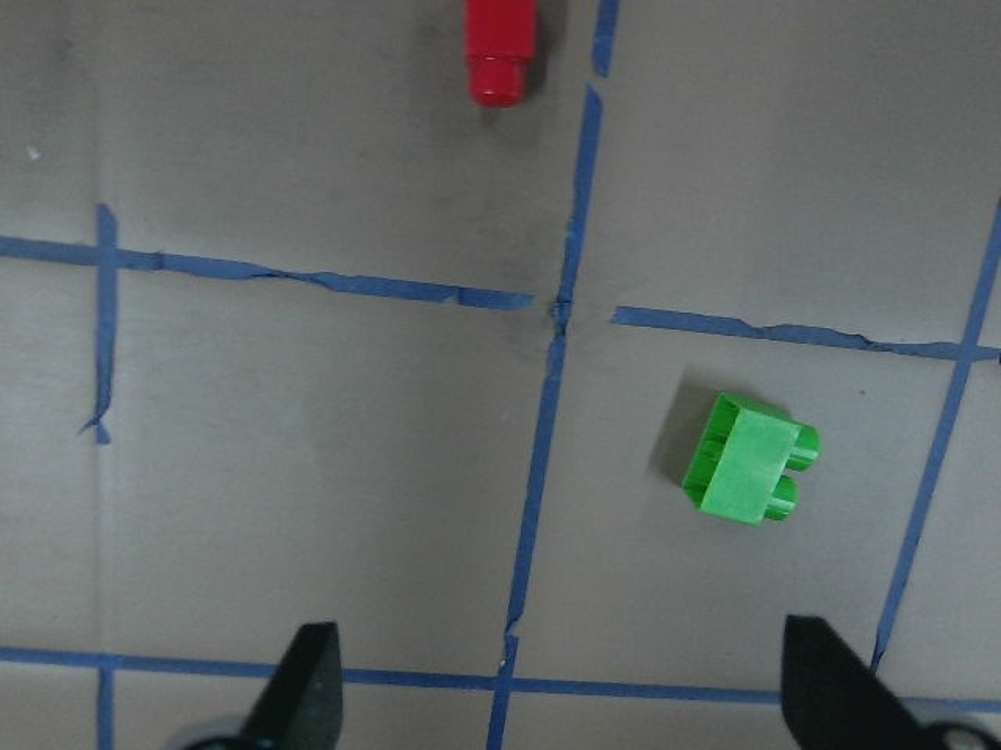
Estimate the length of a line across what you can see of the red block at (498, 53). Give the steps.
Actual size ~ 3.2 cm
Opposite edges: (466, 53), (535, 53)
Apparent size = 535 - 466 = 69 px
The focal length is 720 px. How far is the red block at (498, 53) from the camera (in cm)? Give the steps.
Distance = focal length * actual size / apparent size = 720 * 3.2 / 69 = 33.4 cm
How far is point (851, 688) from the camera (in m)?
0.12
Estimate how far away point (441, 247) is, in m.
0.38
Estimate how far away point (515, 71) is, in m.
0.34
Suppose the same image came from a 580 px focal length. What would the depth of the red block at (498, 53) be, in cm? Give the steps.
Distance = focal length * actual size / apparent size = 580 * 3.2 / 69 = 26.9 cm
